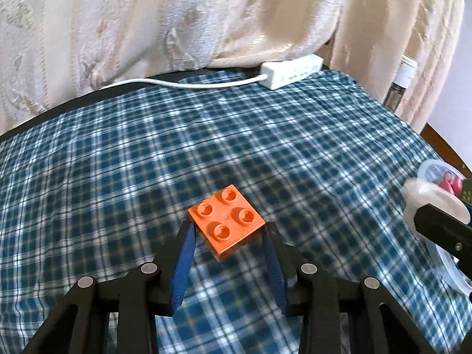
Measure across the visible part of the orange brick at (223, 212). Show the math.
Actual size ≈ 3.2 cm
Endpoints: (213, 195), (242, 244)
Size in the image = √((242 - 213)² + (244 - 195)²) = 57 px
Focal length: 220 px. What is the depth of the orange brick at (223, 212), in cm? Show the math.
Distance = focal length × actual size / size in the image = 220 × 3.2 / 57 = 12.4 cm
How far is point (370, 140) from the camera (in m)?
0.284
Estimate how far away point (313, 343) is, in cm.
4.2
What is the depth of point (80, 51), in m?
0.258
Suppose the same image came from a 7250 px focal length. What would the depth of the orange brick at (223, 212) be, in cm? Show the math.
Distance = focal length × actual size / size in the image = 7250 × 3.2 / 57 = 407.0 cm
